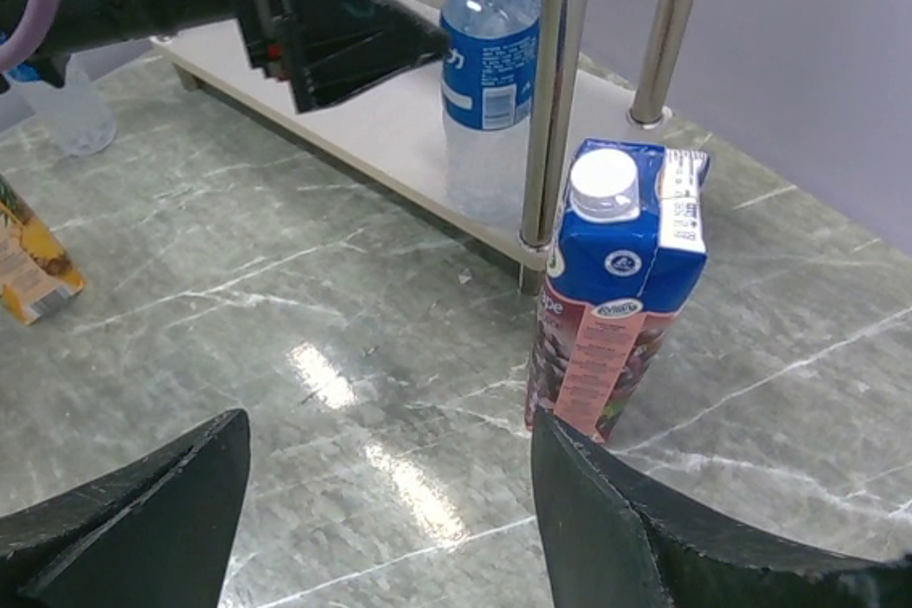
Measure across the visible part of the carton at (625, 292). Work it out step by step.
Actual span ≈ 6.7 cm
Opposite edges: (547, 275), (684, 305)
Apparent span = √((684 - 547)² + (305 - 275)²) = 140 px
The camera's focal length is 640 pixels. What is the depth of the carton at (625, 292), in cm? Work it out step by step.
Distance from the camera = focal length × actual span / apparent span = 640 × 6.7 / 140 = 30.6 cm
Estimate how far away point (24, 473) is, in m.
0.504
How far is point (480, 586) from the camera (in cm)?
43.1
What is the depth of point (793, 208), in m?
0.556
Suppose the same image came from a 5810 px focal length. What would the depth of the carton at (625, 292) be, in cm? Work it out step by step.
Distance from the camera = focal length × actual span / apparent span = 5810 × 6.7 / 140 = 278.1 cm
